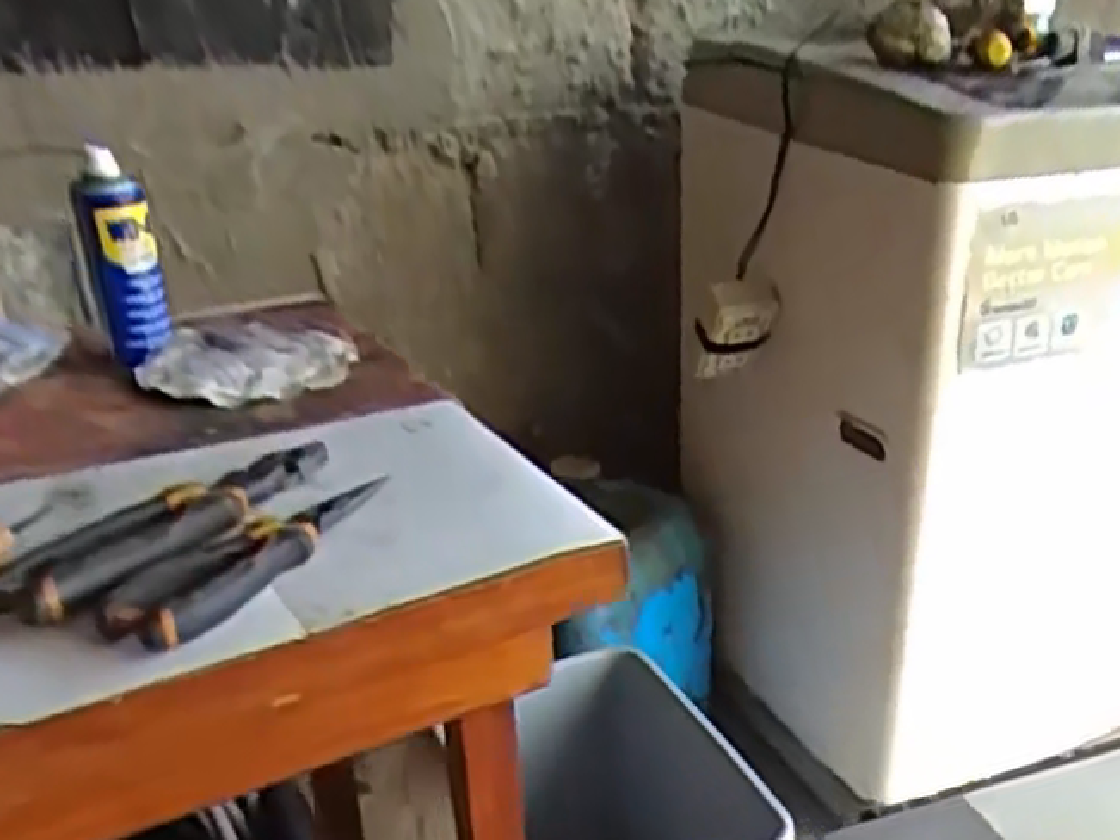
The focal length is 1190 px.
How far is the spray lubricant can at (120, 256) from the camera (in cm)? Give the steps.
Edge pixels: (91, 143), (142, 364)
Actual size across the line of sight ≈ 17.8 cm
Size in pixels = sqrt((142 - 91)^2 + (364 - 143)^2) = 227 px
Depth = focal length * actual size / size in pixels = 1190 * 17.8 / 227 = 93.3 cm
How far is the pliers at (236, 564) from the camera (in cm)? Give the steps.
Edge pixels: (99, 612), (385, 482)
Actual size across the line of sight ≈ 17.9 cm
Size in pixels = sqrt((385 - 99)^2 + (612 - 482)^2) = 314 px
Depth = focal length * actual size / size in pixels = 1190 * 17.9 / 314 = 67.8 cm
